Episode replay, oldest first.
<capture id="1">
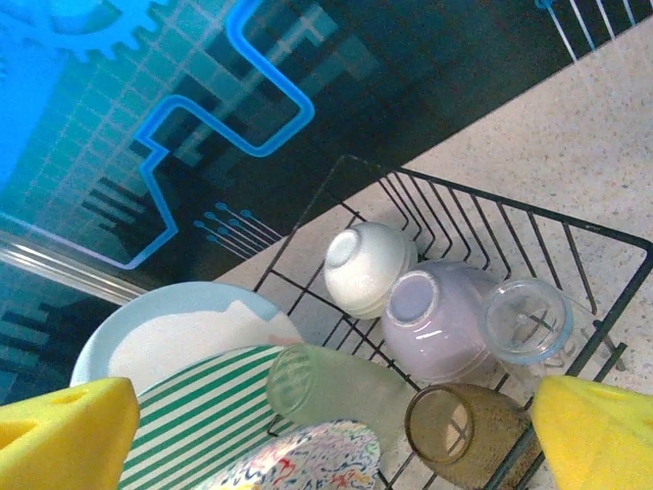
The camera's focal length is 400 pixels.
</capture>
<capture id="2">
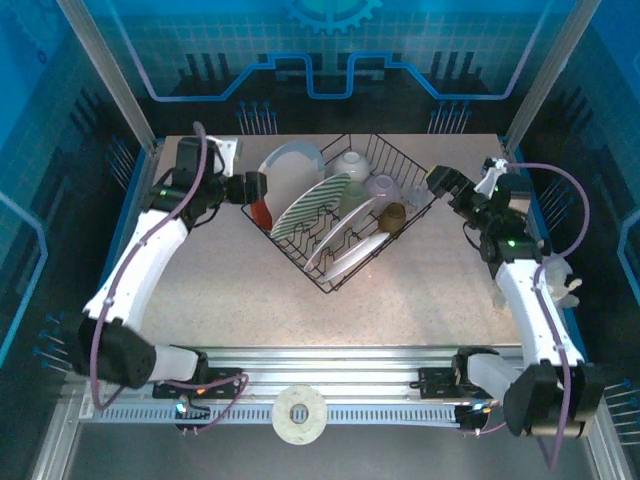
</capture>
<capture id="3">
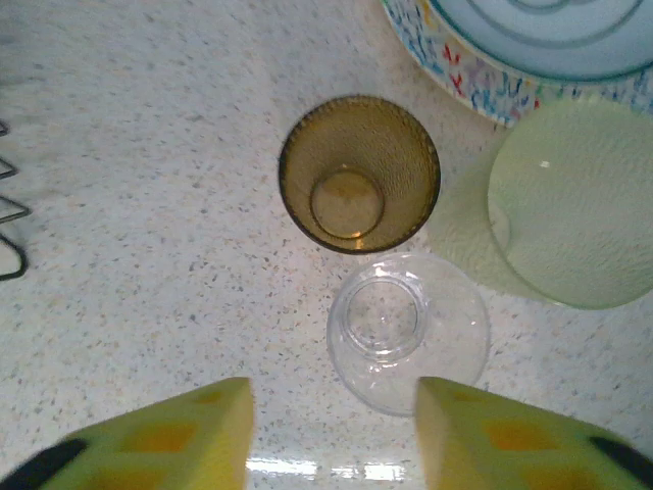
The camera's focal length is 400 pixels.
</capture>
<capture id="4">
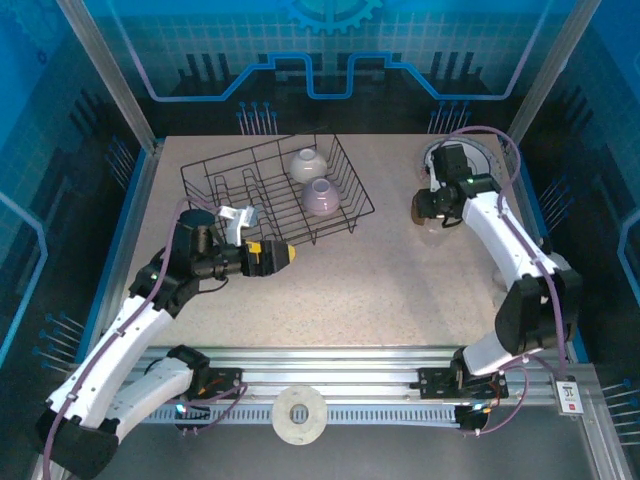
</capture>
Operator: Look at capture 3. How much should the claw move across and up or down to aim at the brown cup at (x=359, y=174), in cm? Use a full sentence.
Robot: Aiming the tool tip at the brown cup at (x=359, y=174) without moving forward requires 1.8 cm right and 0.2 cm up.
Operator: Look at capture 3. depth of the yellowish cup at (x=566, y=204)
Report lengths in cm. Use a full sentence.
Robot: The yellowish cup at (x=566, y=204) has a depth from the camera of 15.5 cm.
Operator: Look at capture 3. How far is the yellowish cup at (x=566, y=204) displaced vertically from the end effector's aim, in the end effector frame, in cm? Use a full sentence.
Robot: The up/down move of the end effector in its own frame that lines it up with the yellowish cup at (x=566, y=204) is 1.9 cm up.
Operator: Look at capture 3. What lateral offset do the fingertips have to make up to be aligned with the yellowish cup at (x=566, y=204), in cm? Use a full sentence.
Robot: Lining my fingers up with the yellowish cup at (x=566, y=204) takes a sideways move of 9.2 cm right.
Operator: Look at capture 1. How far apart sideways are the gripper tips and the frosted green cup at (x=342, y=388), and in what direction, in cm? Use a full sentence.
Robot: In the left-right direction, the frosted green cup at (x=342, y=388) is displaced from the claw by 0.9 cm right.
